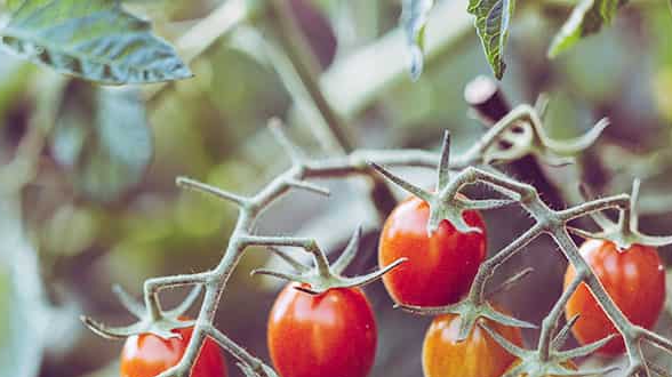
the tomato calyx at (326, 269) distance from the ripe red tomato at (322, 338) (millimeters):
17
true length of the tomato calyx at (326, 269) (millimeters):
38
